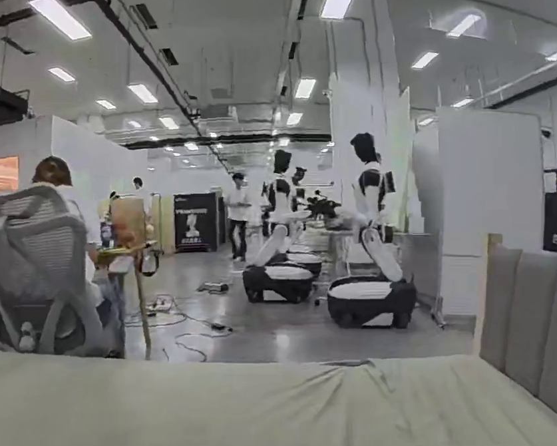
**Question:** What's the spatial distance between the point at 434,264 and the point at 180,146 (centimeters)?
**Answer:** Approximately 590.1 cm

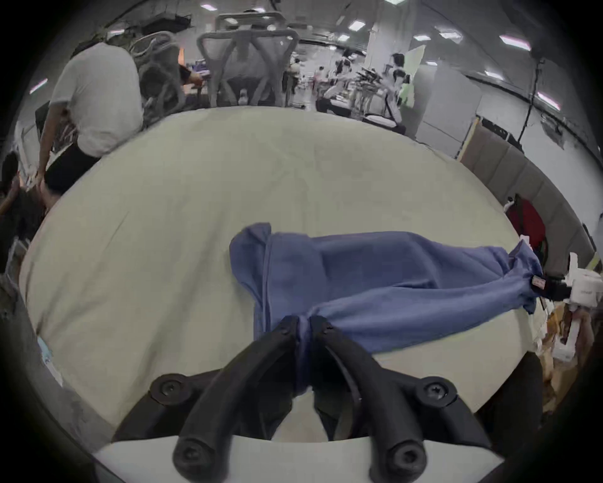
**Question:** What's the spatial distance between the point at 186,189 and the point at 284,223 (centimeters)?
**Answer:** Approximately 17.8 cm

